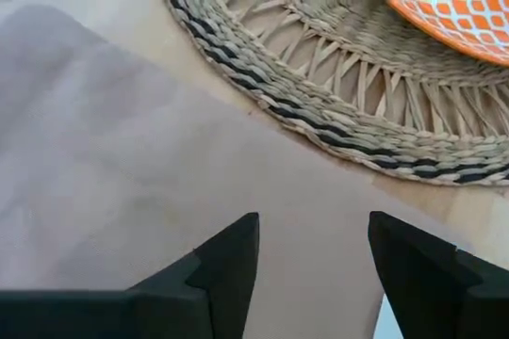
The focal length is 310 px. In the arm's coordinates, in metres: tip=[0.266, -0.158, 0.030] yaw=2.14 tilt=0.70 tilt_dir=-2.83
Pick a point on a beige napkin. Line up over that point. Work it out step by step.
Beige napkin: at (124, 188)
Where the gripper would land: (293, 236)
Error right in the picture: about -0.076 m
Error up in the picture: about 0.017 m
Picture right, in the arm's axes = (cos(yaw), sin(yaw)) = (cos(2.14), sin(2.14)) = (-0.539, 0.842)
Picture up, in the arm's axes = (-sin(yaw), cos(yaw)) = (-0.842, -0.539)
Move = error right * picture right + error up * picture up = -0.076 * (-0.539, 0.842) + 0.017 * (-0.842, -0.539) = (0.027, -0.073) m
Target = tip + move = (0.266, -0.158) + (0.027, -0.073) = (0.293, -0.231) m
Length of the move = sqrt(0.027^2 + (-0.073)^2) = 0.078 m
Lined up to begin with (within 0.02 m)? 0.078 >= 0.02, so no
